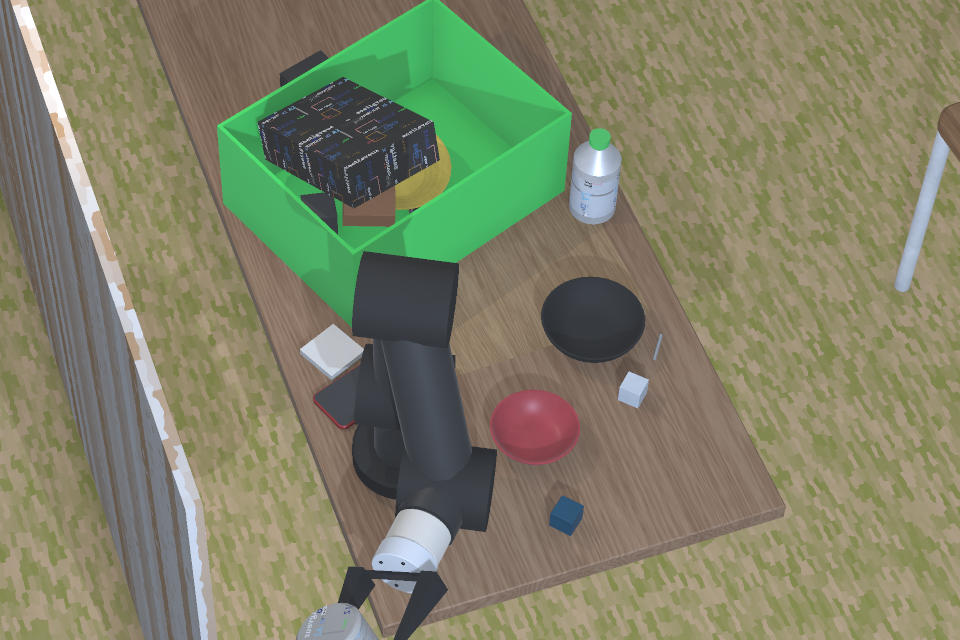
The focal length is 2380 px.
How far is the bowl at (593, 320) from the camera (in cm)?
332.7
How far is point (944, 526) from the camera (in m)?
4.047
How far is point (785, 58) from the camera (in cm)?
469.3
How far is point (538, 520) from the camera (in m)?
3.152
